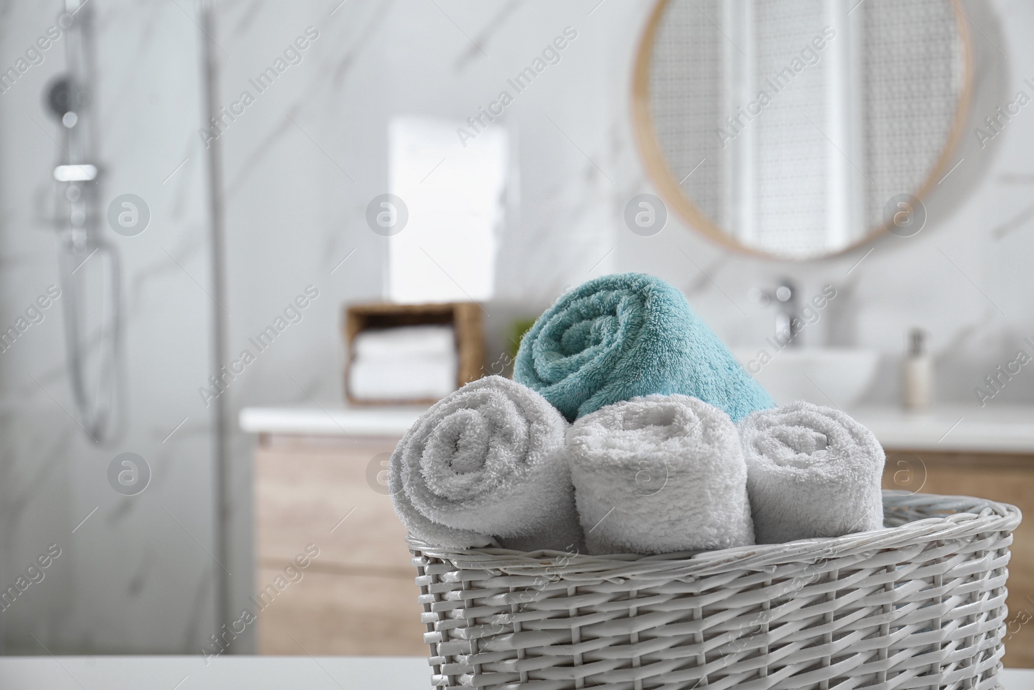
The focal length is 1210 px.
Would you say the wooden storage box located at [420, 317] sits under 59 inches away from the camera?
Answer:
No
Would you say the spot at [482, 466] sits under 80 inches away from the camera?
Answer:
Yes
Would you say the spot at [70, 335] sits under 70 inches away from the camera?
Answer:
No
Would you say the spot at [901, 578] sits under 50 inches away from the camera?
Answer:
Yes
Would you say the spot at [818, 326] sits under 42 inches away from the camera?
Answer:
No
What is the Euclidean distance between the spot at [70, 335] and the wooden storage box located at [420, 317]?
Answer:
67.9 centimeters
